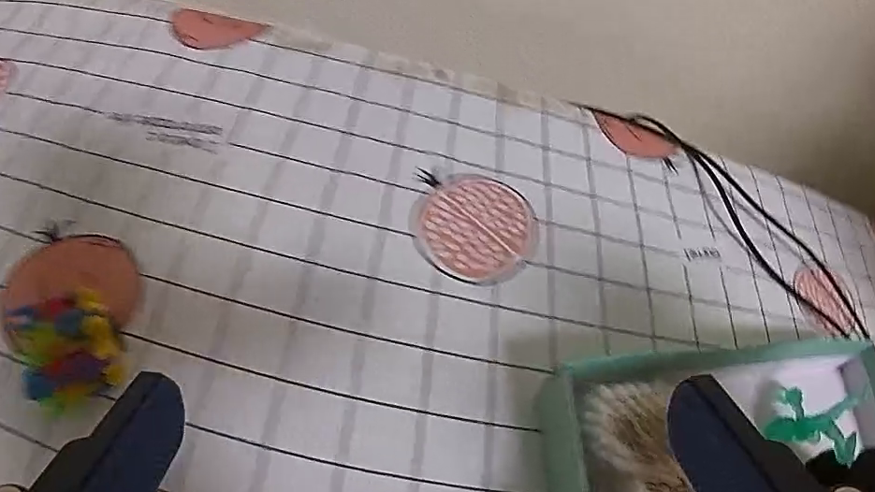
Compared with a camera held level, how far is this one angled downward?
52°
